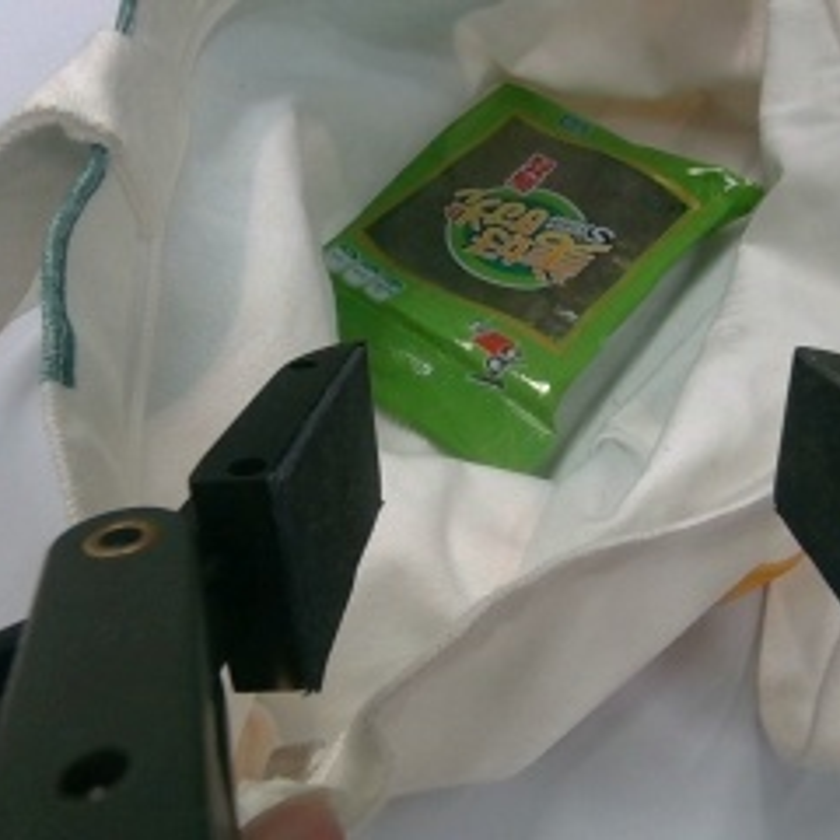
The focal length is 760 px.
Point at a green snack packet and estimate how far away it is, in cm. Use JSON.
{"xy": [498, 264], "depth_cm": 25.4}
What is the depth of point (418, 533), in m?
0.176
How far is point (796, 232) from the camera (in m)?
0.245
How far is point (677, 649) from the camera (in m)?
0.208
